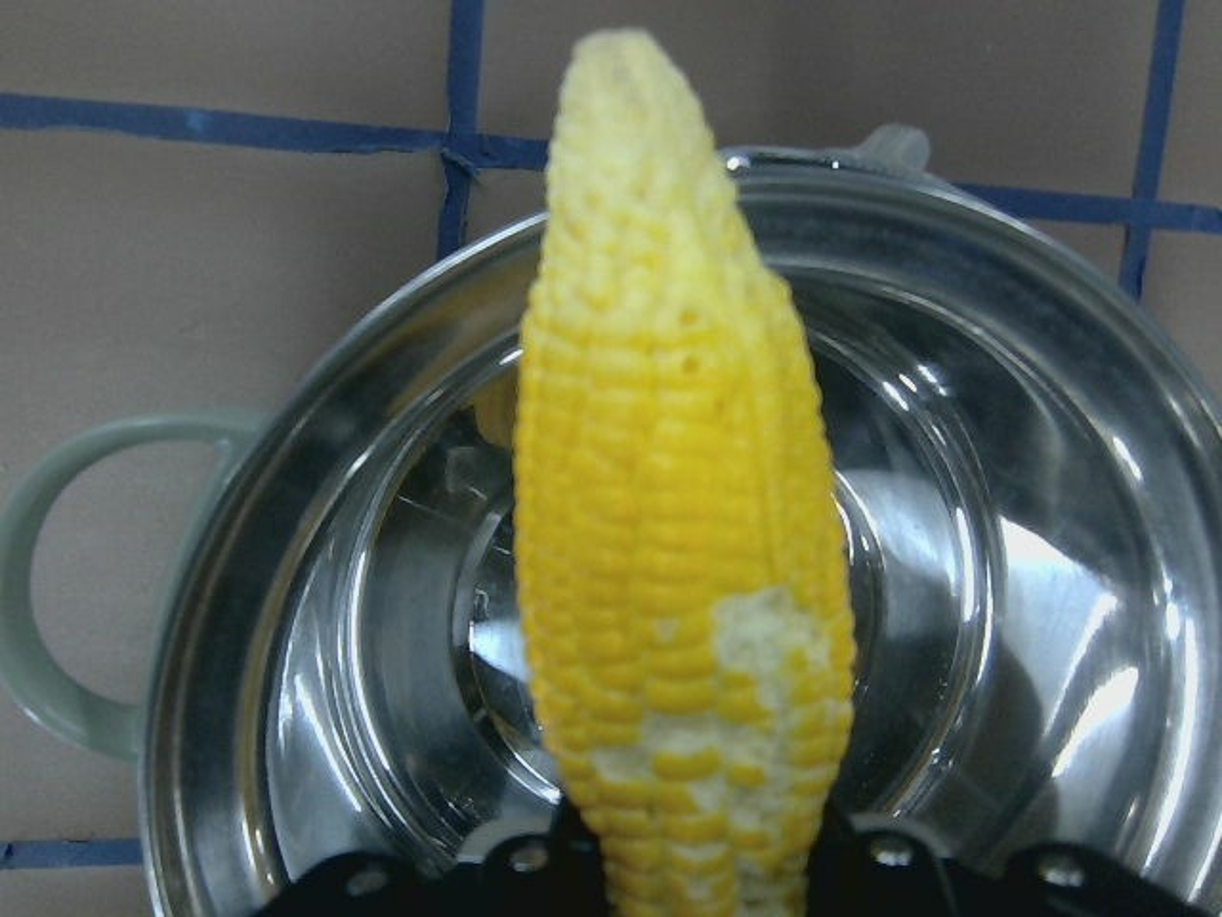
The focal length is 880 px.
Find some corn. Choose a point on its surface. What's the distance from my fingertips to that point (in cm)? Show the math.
Where the fingertips would meet: at (684, 778), depth: about 16.0 cm
Corn: at (680, 545), depth: about 10.9 cm
Ahead = object depth - fingertip depth = 10.9 - 16.0 = -5.1 cm
Right of the fingertips: about -0.4 cm
Down from the fingertips: about -4.8 cm
Straight-line distance = sqrt(ahead^2 + right^2 + down^2) = sqrt((-5.1)^2 + (-0.4)^2 + (-4.8)^2) = 7.0 cm
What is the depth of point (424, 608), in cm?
25.5
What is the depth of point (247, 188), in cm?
26.8
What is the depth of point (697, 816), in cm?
11.6
